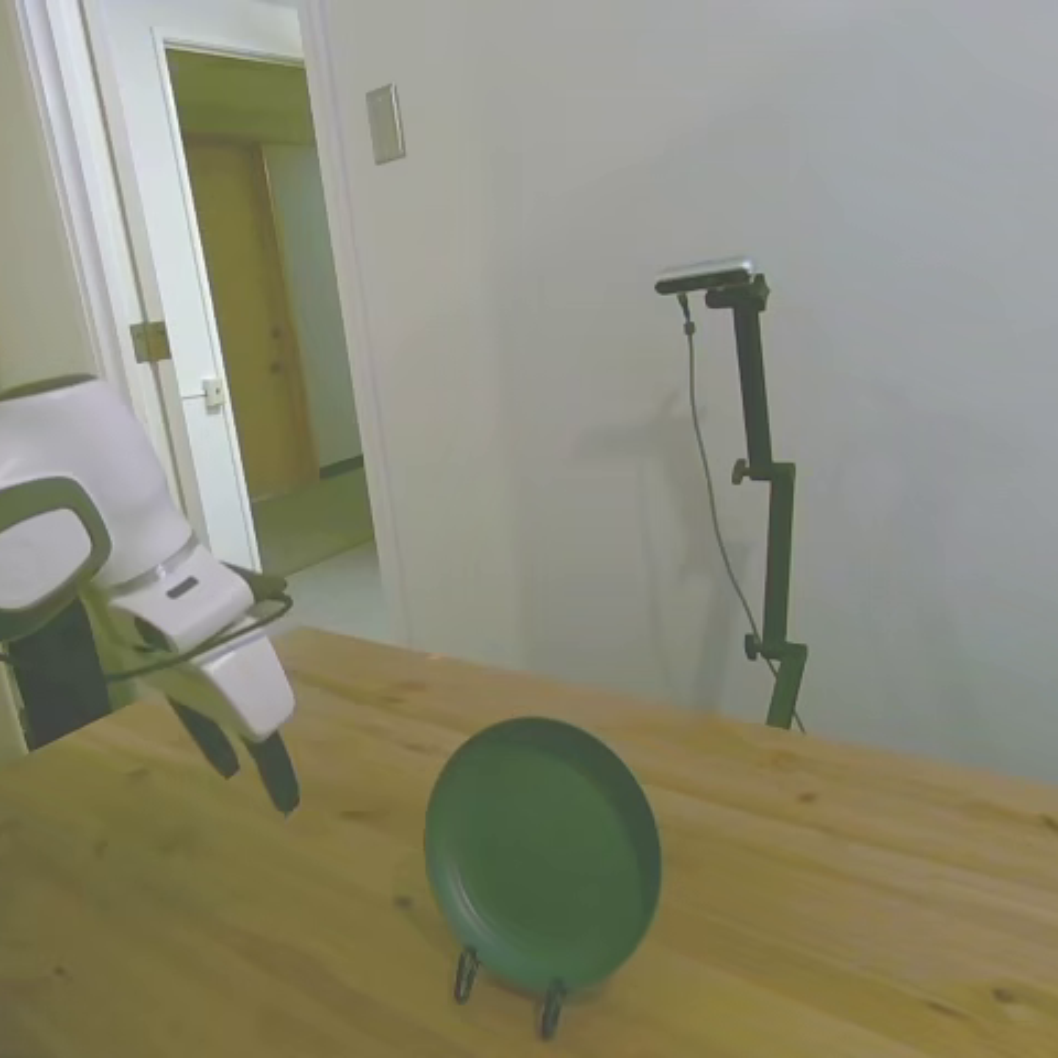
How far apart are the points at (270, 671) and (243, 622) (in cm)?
3.6
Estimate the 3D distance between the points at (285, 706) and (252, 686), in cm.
3.0
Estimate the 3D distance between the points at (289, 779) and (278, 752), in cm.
2.9
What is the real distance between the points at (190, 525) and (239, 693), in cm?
12.2
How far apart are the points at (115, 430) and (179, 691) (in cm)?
20.9
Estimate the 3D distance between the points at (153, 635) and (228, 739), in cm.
18.5
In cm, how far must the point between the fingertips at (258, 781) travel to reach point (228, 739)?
4.7
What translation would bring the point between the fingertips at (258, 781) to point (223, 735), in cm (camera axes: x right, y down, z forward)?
-3.3, -3.2, 1.9
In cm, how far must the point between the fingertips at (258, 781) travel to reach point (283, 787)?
5.4
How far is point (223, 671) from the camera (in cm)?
55.1
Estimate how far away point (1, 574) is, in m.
0.48
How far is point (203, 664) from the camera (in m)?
0.55
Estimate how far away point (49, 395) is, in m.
0.52
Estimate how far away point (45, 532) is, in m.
0.50
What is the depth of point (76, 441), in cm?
52.6
